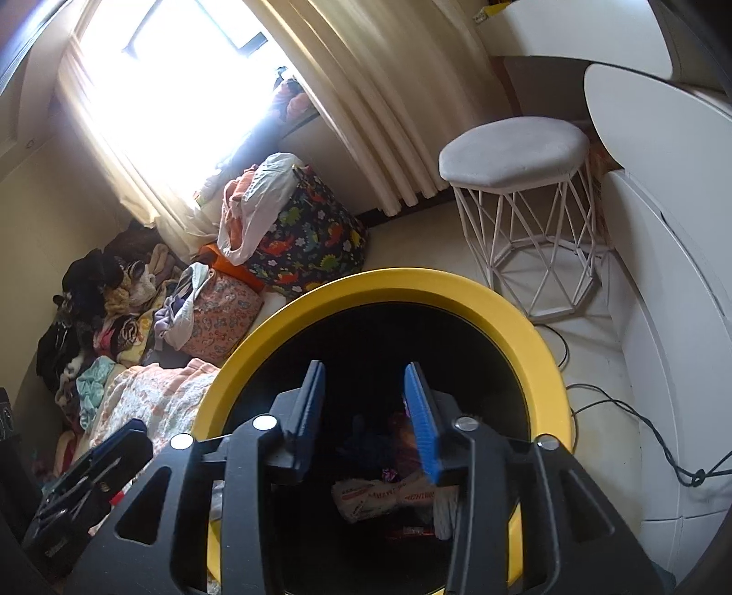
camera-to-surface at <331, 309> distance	9.8 inches
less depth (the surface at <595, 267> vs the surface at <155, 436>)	the surface at <155, 436>
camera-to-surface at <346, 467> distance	11.8 inches
